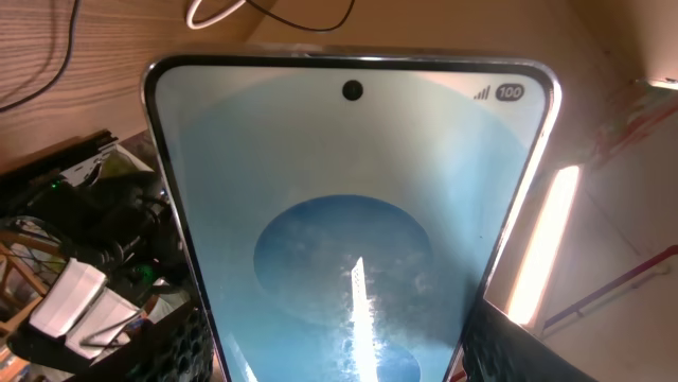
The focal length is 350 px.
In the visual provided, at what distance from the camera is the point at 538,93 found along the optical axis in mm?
62

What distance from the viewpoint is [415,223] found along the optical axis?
7.7 centimetres

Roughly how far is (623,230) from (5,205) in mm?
2613

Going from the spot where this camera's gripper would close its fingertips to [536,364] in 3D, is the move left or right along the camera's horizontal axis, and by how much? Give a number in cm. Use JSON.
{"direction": "right", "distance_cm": 3.6}

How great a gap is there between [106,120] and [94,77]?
0.433ft

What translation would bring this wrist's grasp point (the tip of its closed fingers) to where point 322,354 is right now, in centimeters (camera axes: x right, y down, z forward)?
(-0.4, 1.3, 0.4)

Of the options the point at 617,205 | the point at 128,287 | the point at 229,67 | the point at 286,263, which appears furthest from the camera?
the point at 617,205

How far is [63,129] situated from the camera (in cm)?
43.0

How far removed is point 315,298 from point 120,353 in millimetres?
43

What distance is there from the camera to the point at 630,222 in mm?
1985

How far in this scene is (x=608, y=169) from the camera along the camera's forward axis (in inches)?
85.64

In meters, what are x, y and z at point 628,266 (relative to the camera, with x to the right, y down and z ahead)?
(1.634, 0.422, 1.918)

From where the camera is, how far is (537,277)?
1.62 metres

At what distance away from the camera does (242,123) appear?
0.07 meters

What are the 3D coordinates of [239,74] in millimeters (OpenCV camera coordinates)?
(-18, -21, 60)

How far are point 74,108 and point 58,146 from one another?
7.6 cm

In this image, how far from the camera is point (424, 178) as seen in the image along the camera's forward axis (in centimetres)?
7.1

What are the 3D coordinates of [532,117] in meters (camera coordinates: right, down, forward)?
(0.036, -0.014, 0.064)

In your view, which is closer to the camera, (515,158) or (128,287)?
(515,158)

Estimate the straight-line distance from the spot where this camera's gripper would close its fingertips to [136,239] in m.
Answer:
0.43

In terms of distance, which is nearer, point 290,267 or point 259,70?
point 259,70

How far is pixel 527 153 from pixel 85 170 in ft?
1.96

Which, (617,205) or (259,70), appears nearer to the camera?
(259,70)

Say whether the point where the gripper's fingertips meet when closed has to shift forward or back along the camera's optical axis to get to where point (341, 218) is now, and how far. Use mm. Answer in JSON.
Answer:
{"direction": "back", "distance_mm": 19}

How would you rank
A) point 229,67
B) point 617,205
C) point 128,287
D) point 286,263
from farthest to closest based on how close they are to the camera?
point 617,205 → point 128,287 → point 286,263 → point 229,67

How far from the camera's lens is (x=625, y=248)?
195.6cm

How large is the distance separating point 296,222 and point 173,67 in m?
0.04
